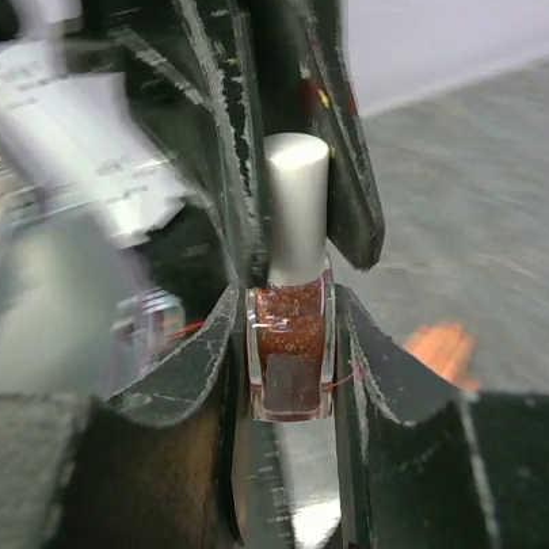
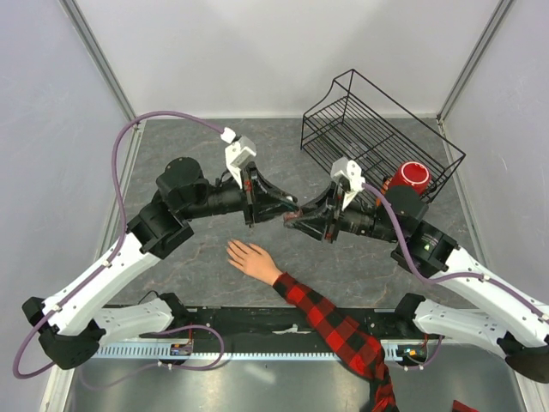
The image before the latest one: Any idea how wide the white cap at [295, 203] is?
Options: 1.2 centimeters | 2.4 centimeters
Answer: 1.2 centimeters
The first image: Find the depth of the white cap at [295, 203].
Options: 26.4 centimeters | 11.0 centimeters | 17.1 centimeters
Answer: 11.0 centimeters
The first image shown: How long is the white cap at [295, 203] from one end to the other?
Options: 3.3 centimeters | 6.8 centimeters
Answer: 3.3 centimeters
